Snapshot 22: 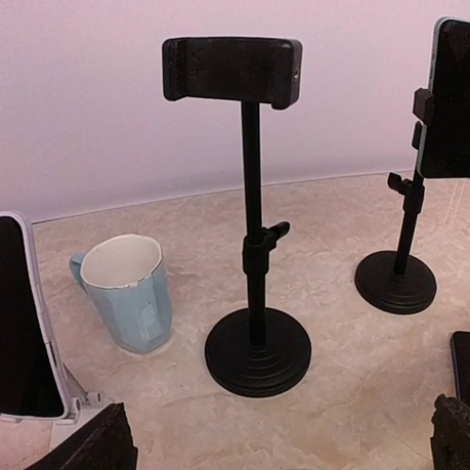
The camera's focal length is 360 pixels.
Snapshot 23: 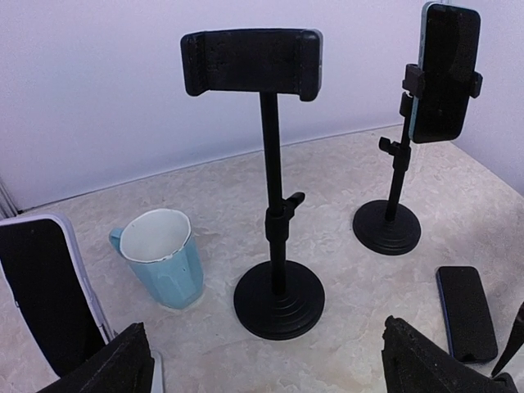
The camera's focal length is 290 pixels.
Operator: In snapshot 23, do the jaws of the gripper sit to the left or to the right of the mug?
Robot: right
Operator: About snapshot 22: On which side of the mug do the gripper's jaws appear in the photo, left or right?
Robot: right
